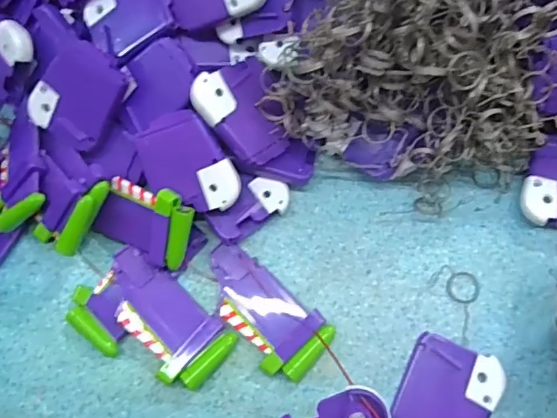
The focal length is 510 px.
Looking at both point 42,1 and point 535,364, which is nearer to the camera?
point 535,364

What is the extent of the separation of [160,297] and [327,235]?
10.9cm

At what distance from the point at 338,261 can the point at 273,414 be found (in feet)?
0.313

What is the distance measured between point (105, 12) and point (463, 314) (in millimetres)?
294

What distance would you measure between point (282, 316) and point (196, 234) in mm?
76

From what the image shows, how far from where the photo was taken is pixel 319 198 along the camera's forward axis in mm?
334

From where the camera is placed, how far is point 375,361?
305 millimetres

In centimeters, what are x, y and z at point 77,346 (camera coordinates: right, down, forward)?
(-12.0, 8.1, 32.7)

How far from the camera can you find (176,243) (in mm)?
310

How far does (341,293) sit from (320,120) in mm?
108

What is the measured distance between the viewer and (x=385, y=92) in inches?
11.25

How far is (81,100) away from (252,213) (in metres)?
0.127

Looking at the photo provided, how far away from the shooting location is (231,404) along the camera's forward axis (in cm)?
31.0

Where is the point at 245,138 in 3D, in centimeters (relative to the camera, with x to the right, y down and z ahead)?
(-1.9, -4.4, 30.5)

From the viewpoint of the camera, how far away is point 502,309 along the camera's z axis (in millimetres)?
305

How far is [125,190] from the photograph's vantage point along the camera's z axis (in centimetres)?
31.9

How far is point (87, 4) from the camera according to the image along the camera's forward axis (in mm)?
328

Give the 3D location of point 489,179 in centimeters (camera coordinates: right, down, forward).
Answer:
(13.8, -2.0, 32.1)

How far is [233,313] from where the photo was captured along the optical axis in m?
0.315

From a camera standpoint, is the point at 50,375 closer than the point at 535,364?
No
